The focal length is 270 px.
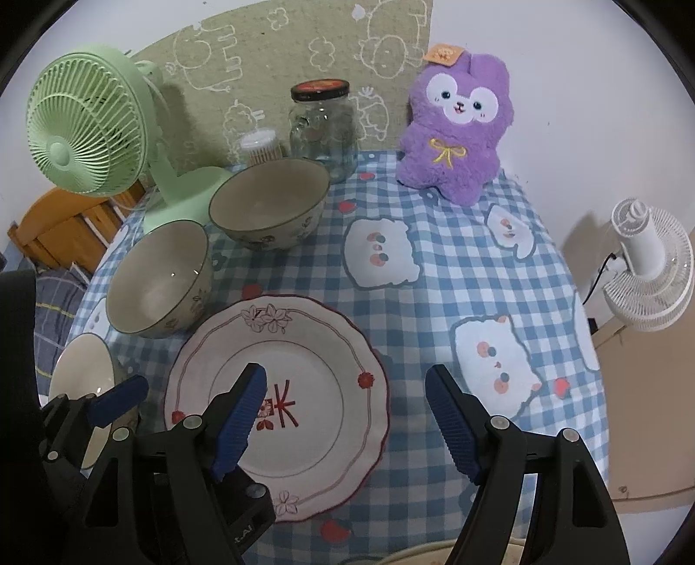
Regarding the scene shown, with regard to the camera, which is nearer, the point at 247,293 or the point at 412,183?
the point at 247,293

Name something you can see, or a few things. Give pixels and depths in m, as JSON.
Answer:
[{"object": "purple plush bunny", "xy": [456, 131], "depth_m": 0.246}, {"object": "blue-and-white checked cloth", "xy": [435, 278], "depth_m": 0.257}]

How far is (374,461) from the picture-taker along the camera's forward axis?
148 millimetres

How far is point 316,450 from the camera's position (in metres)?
0.18

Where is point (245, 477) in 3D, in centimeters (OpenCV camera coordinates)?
(-3.6, 6.5, 7.7)

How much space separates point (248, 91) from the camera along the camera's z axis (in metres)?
0.29

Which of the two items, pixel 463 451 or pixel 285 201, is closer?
pixel 463 451

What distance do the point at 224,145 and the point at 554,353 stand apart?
1.801 ft

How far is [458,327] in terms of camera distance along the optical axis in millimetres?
229

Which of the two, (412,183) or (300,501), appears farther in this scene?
(412,183)

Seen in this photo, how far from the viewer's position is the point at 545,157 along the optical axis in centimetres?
33.7

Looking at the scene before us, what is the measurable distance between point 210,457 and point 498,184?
0.46m

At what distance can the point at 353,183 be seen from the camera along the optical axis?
346mm

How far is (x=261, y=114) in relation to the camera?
0.33 m

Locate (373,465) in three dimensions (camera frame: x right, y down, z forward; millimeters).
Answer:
(18, 107, 147)

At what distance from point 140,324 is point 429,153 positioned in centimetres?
37.1

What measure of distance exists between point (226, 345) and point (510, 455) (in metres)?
0.21

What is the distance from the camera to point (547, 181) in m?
0.38
